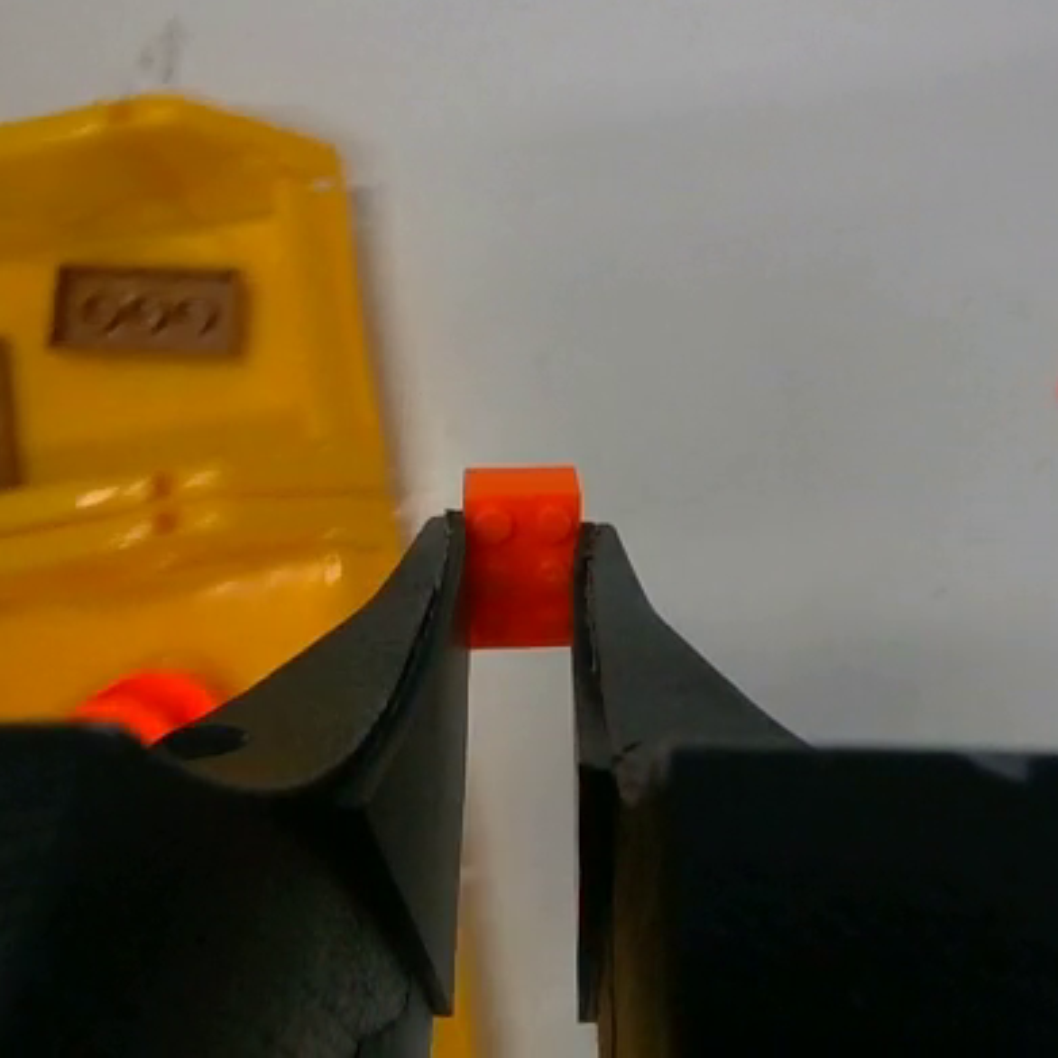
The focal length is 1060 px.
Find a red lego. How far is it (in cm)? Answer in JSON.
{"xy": [523, 510], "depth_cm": 14.6}
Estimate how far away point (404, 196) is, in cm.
39.2
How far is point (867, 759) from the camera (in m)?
0.03
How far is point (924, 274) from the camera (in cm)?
39.9
